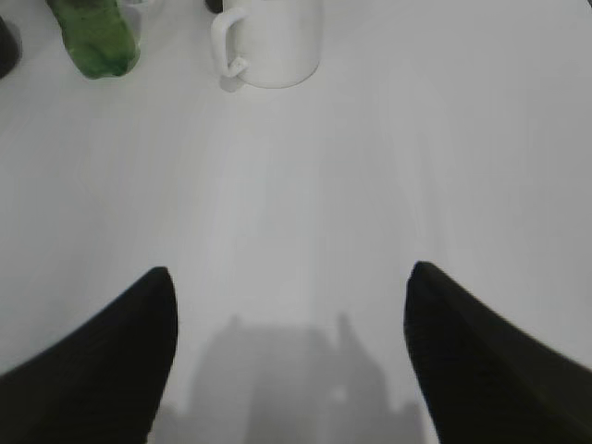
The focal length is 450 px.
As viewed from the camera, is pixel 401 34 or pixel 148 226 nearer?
pixel 148 226

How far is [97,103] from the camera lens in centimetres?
39.1

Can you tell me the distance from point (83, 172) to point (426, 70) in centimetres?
29.5

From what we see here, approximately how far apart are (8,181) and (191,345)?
19.5cm

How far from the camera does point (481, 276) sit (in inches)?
11.32

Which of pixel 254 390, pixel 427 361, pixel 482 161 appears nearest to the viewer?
pixel 427 361

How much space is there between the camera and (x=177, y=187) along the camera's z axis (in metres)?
0.332

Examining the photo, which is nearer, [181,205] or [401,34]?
[181,205]

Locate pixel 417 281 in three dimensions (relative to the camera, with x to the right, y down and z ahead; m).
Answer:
(0.030, 0.019, 0.114)

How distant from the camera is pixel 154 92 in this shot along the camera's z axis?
0.398 meters

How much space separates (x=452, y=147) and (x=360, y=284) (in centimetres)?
13.8

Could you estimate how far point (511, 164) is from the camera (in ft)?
1.109

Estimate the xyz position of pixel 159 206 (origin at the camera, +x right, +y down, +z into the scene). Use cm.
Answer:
(-9.8, 0.1, 32.2)

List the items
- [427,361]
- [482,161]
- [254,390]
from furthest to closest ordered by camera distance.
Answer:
1. [482,161]
2. [254,390]
3. [427,361]

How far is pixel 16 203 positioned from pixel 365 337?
261 mm

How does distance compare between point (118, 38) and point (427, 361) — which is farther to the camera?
point (118, 38)

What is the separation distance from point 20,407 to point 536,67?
441mm

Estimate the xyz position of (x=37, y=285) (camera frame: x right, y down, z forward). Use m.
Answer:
(-0.165, 0.051, 0.290)

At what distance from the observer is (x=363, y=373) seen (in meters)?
0.256

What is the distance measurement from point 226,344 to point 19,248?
0.517ft

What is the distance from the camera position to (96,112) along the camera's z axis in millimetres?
383

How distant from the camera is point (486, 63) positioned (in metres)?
0.404

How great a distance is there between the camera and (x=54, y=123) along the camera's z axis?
375 millimetres
